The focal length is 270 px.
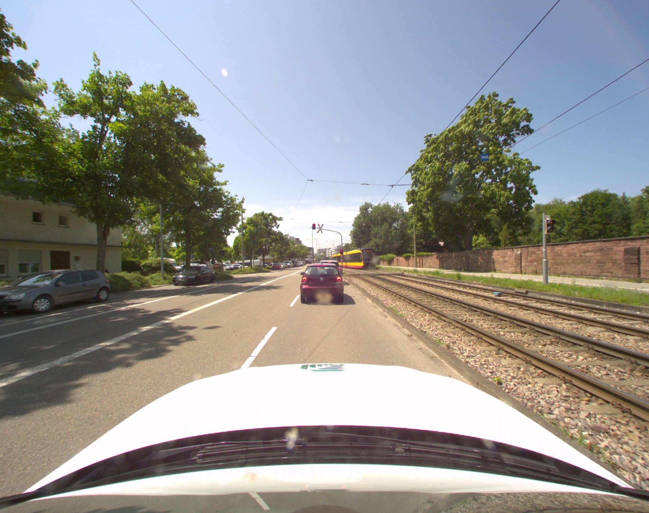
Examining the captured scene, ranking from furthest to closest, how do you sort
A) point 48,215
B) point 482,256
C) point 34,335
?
point 482,256 → point 48,215 → point 34,335

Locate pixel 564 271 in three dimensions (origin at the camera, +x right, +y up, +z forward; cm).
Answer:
(1448, -92, 1666)

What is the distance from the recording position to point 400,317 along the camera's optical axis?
6.90 metres

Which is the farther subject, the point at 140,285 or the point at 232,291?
the point at 140,285

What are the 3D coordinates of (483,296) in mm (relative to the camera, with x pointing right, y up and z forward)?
(6264, -1565, 10800)

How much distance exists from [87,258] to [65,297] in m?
15.5

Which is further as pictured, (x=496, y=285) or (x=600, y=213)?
(x=600, y=213)

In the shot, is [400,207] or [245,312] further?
[400,207]

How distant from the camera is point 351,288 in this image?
50.1 feet

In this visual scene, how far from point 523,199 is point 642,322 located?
20.3 m

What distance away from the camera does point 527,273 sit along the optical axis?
1959cm

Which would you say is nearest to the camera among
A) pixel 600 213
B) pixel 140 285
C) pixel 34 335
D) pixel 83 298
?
pixel 34 335

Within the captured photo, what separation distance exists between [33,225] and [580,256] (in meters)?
34.9

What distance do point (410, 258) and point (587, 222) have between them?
50.5m

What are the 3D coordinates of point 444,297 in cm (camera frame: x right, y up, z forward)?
(468, -158, 1069)

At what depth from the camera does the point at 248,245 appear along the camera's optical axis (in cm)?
4462

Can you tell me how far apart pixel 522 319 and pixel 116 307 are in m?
13.0

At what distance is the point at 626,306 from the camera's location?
7.79 meters

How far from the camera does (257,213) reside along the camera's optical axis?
58341mm

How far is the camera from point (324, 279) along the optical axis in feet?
31.7

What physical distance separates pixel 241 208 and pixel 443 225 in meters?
21.7

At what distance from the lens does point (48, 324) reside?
284 inches

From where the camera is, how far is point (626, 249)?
43.3ft
